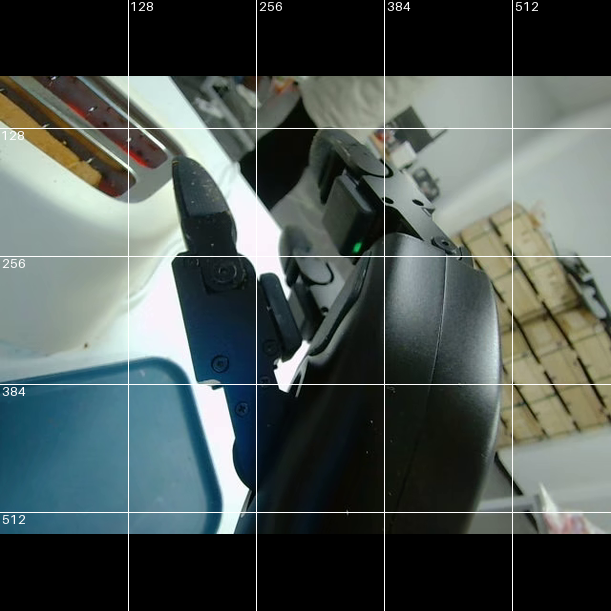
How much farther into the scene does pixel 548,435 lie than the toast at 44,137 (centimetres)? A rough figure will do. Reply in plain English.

It's 257 cm farther away.

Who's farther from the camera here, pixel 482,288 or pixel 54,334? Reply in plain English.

I think pixel 54,334.

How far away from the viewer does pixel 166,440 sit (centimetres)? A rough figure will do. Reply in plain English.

That's 25 cm.

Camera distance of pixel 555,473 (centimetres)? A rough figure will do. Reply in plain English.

269 cm or so.

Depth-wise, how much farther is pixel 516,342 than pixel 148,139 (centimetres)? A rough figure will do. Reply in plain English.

Roughly 264 cm farther from the camera.

